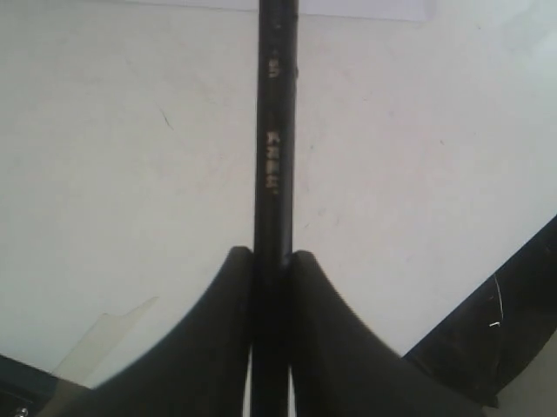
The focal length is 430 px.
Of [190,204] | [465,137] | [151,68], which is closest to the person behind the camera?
[151,68]

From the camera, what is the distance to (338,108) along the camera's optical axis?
246 millimetres

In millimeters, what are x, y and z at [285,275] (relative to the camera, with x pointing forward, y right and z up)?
(105, 2, -21)

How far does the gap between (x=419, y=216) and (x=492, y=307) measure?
0.408 feet

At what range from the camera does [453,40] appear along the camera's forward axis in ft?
0.808

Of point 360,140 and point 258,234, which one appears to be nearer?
point 258,234

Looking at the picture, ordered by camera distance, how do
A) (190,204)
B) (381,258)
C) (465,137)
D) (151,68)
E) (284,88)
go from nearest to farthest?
(284,88)
(151,68)
(190,204)
(465,137)
(381,258)

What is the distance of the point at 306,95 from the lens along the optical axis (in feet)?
0.782

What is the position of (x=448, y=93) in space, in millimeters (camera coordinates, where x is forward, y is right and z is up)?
(260, 103, 58)

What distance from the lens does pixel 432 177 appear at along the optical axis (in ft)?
0.929

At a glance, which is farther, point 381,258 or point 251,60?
point 381,258

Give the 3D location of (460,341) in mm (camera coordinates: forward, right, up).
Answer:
(363, 154, -127)

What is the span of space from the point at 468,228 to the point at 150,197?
0.221 metres

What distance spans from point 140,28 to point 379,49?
12.6 cm

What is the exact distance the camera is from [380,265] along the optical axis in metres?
0.305

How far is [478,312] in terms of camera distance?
1.155ft

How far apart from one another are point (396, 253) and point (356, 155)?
85 mm

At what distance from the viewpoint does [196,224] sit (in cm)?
25.6

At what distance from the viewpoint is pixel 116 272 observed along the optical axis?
257 millimetres

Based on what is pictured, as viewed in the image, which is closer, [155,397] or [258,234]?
[155,397]

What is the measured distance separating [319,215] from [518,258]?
0.175 m

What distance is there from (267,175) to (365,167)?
0.172 m

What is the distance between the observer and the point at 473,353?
0.373 m
